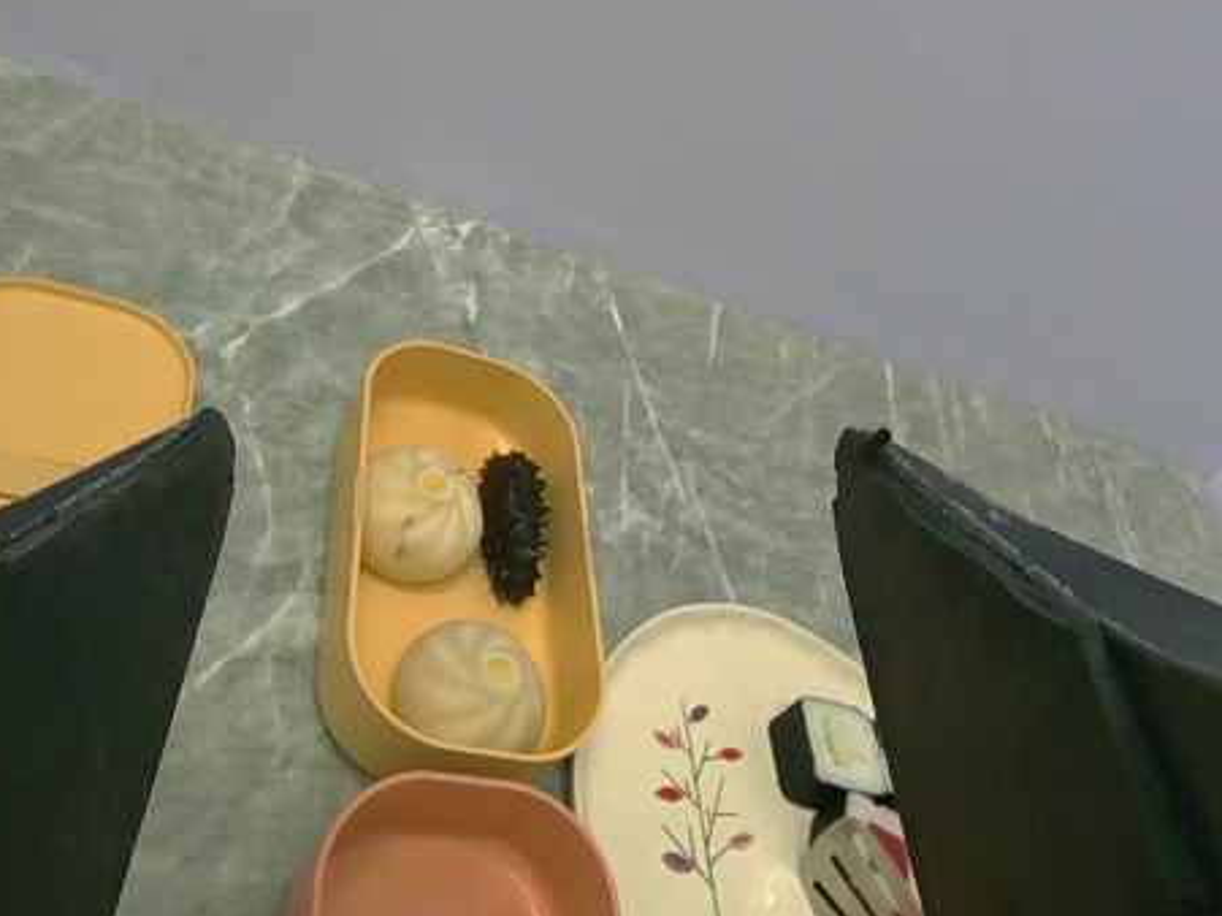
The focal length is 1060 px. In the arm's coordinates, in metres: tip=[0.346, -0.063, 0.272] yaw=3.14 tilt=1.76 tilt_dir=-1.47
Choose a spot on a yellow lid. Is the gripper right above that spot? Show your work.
Yellow lid: at (28, 380)
Where the gripper would land: below the image
Offset right in the image ≈ -0.104 m
Offset up in the image ≈ 0.200 m
Image right, in the arm's axes = (cos(yaw), sin(yaw)) = (cos(3.14), sin(3.14)) = (-1.000, 0.002)
Image up, in the arm's axes = (-sin(yaw), cos(yaw)) = (-0.002, -1.000)
Move = offset right × image right + offset up × image up = -0.104 × (-1.000, 0.002) + 0.200 × (-0.002, -1.000) = (0.104, -0.200) m
Goal = tip + move = (0.346, -0.063) + (0.104, -0.200) = (0.450, -0.263) m
Length of the move = √(0.104² + (-0.200)²) = 0.225 m
Lined up (within 0.02 m)? 0.225 ≥ 0.02, so no
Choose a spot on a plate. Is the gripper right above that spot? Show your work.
Plate: at (692, 822)
Where the gripper would land: below the image
Offset right in the image ≈ 0.193 m
Offset up in the image ≈ 0.098 m
Image right, in the arm's axes = (cos(yaw), sin(yaw)) = (cos(3.14), sin(3.14)) = (-1.000, 0.002)
Image up, in the arm's axes = (-sin(yaw), cos(yaw)) = (-0.002, -1.000)
Move = offset right × image right + offset up × image up = 0.193 × (-1.000, 0.002) + 0.098 × (-0.002, -1.000) = (-0.193, -0.098) m
Goal = tip + move = (0.346, -0.063) + (-0.193, -0.098) = (0.153, -0.161) m
Length of the move = √((-0.193)² + (-0.098)²) = 0.216 m
Lined up (within 0.02 m)? 0.216 ≥ 0.02, so no
